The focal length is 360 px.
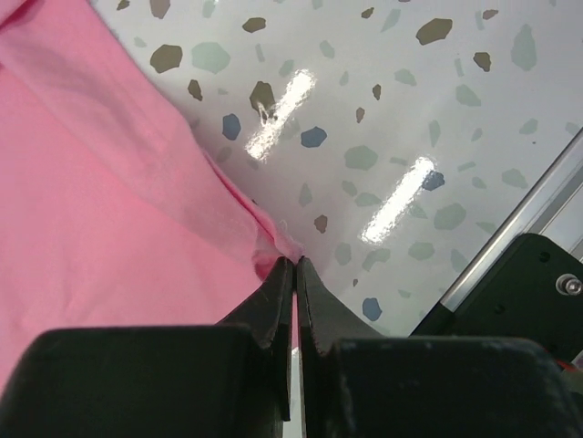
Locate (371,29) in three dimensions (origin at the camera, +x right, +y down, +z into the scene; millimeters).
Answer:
(42, -114, 208)

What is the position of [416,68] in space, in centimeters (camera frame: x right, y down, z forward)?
(6.9, -9.1, 20.9)

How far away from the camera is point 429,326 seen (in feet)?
0.75

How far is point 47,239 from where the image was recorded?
23.7 cm

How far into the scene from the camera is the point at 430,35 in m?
0.21

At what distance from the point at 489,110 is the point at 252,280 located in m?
0.18

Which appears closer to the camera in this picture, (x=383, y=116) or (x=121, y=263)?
(x=383, y=116)

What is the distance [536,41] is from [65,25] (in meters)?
0.28

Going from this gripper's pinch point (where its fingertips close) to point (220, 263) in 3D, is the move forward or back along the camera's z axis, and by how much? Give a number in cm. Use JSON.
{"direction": "forward", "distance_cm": 8.1}

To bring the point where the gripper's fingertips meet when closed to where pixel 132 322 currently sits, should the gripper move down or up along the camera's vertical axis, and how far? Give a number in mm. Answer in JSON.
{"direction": "down", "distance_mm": 48}

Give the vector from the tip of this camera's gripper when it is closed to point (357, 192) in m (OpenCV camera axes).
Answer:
(0.038, -0.037, 0.072)

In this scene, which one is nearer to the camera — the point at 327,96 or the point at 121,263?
the point at 327,96

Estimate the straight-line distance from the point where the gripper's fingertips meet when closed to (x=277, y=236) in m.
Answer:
0.07

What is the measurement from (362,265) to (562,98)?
0.15 m

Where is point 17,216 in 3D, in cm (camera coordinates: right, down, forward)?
(-18.8, -0.5, 23.6)

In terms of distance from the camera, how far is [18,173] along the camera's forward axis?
23.2 centimetres

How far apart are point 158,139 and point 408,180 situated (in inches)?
6.09

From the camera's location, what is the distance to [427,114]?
0.21 metres

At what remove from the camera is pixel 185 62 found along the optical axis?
0.22 m

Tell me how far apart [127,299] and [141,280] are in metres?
0.02

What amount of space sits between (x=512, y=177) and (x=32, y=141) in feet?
0.99

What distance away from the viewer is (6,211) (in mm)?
236

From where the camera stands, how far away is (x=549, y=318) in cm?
21.7

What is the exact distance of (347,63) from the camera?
211 mm
